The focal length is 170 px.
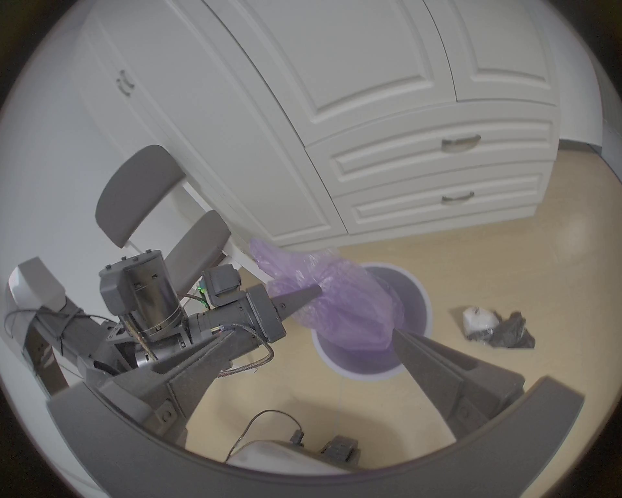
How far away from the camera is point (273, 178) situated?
510 millimetres

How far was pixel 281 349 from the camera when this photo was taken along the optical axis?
57.1 centimetres

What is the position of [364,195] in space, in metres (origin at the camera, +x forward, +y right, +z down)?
(0.496, 0.169, -0.171)

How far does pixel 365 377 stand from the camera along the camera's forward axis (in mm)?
224

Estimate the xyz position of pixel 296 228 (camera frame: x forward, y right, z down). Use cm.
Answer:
(69.3, -5.9, -9.1)

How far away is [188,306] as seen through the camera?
0.331 metres

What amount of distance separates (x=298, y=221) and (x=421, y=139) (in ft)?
1.613

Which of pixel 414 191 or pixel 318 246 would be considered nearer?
pixel 414 191

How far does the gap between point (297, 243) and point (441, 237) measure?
1.987 ft

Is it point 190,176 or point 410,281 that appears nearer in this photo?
point 410,281

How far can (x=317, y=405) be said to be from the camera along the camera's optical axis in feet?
1.296

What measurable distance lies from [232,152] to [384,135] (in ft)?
1.439

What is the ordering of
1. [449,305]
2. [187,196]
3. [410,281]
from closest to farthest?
[410,281]
[449,305]
[187,196]

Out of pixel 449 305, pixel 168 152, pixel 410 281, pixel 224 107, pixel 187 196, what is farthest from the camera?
pixel 187 196

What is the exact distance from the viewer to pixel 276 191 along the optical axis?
552 millimetres

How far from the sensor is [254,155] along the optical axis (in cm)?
45.1

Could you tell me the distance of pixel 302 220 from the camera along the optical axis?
2.134ft

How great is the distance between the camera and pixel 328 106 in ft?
1.035

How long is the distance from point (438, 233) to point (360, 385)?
585mm

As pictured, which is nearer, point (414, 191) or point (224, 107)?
point (224, 107)

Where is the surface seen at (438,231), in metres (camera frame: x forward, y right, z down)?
(0.543, 0.488, -0.072)

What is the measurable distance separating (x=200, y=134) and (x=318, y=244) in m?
0.625

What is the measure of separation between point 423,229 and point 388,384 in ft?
1.733
